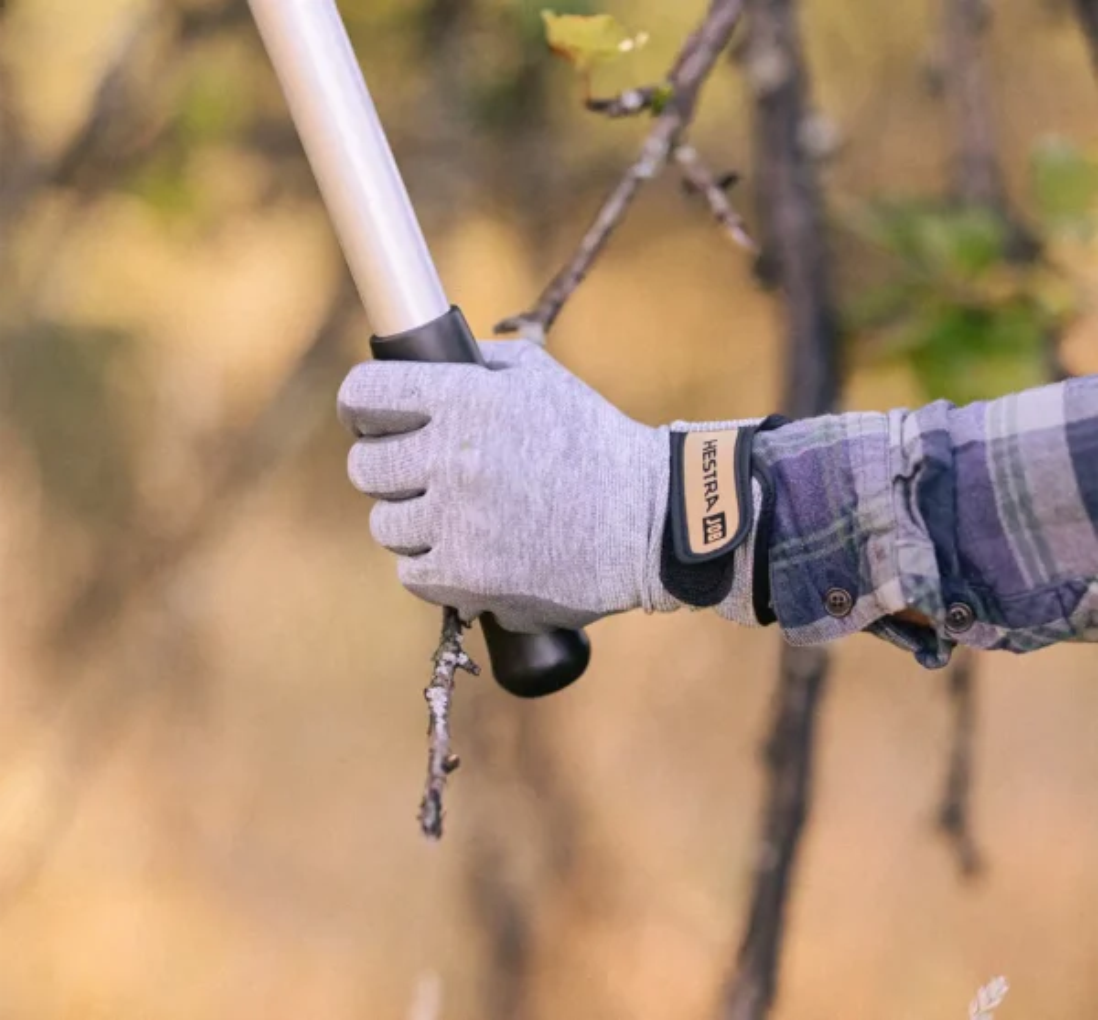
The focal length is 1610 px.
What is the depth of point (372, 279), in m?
0.611
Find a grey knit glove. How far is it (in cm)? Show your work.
Position in the image: (515, 488)
Edge pixels: (339, 396), (753, 616)
Span in pixels = sqrt((753 - 339)**2 + (616 - 396)**2) = 469 px
Physical span ~ 17.6 cm
Depth = focal length * physical span / span in pixels = 1610 * 17.6 / 469 = 60.4 cm
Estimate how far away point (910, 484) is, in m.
0.599
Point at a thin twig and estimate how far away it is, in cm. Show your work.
Position in the image: (441, 720)
Edge pixels: (429, 837), (454, 610)
Span in pixels = sqrt((454 - 429)**2 + (837 - 610)**2) = 228 px
Physical span ~ 8.1 cm
Depth = focal length * physical span / span in pixels = 1610 * 8.1 / 228 = 57.2 cm
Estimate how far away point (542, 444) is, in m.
0.601
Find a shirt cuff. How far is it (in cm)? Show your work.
Position in the image: (848, 535)
Edge pixels: (813, 418), (925, 665)
Span in pixels = sqrt((925 - 813)**2 + (665 - 418)**2) = 271 px
Physical span ~ 10.4 cm
Depth = focal length * physical span / span in pixels = 1610 * 10.4 / 271 = 61.8 cm
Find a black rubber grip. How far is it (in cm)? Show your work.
Position in the image: (505, 647)
Edge pixels: (425, 325), (549, 691)
Span in pixels = sqrt((549 - 425)**2 + (691 - 325)**2) = 386 px
Physical span ~ 14.9 cm
Depth = focal length * physical span / span in pixels = 1610 * 14.9 / 386 = 62.1 cm
